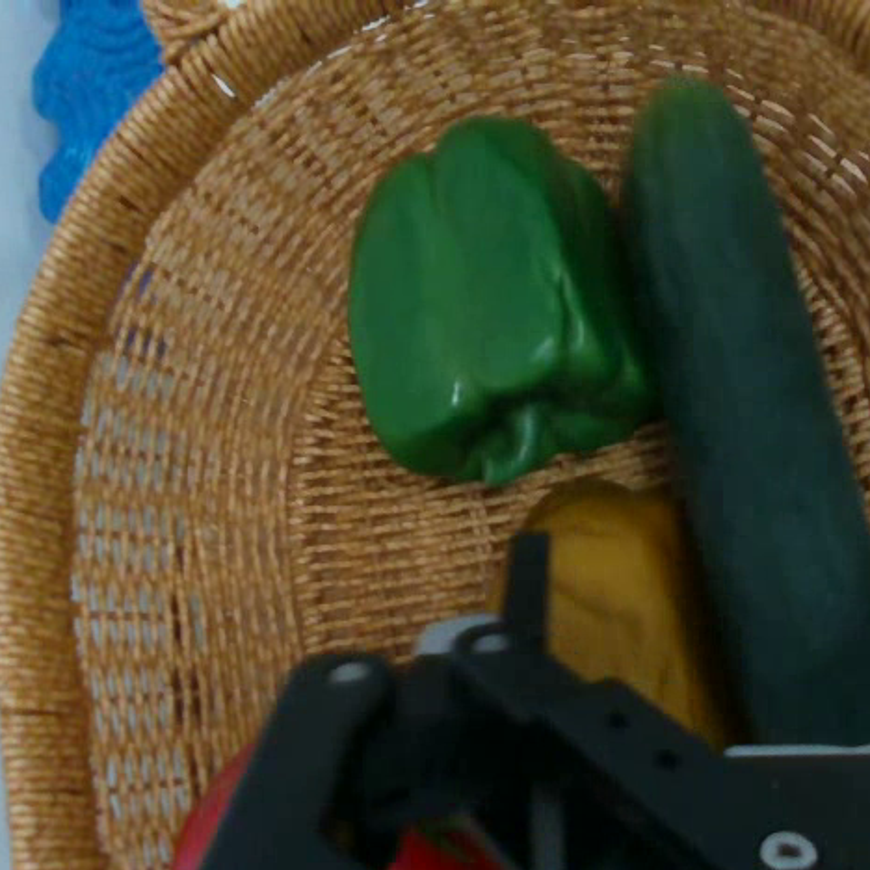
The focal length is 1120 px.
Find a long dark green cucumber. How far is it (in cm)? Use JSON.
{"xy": [761, 428], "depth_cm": 23.1}
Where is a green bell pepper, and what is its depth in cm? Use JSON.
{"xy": [486, 342], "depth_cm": 26.8}
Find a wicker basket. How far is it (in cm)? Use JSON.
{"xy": [168, 467], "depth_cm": 32.2}
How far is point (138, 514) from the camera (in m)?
0.32
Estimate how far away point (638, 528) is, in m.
0.26
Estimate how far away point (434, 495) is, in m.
0.32
